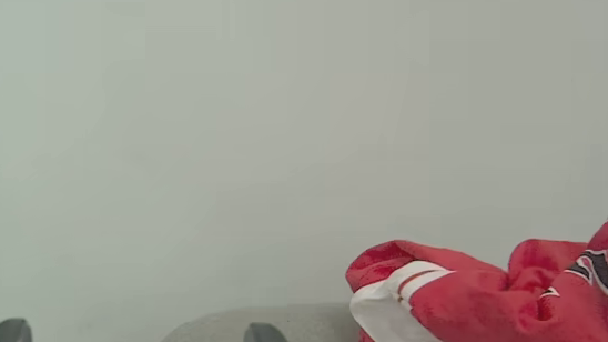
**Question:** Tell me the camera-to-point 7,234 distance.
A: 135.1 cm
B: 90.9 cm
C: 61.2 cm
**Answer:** C

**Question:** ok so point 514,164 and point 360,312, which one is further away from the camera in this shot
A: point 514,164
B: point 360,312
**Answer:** A

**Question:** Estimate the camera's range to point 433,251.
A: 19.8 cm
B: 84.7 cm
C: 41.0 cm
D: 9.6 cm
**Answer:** C

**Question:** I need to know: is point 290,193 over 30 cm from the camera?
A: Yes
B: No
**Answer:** A

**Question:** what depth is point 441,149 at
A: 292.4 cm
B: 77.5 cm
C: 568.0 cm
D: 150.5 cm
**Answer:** B

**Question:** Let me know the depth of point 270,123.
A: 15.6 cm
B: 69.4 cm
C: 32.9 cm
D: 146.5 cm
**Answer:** B

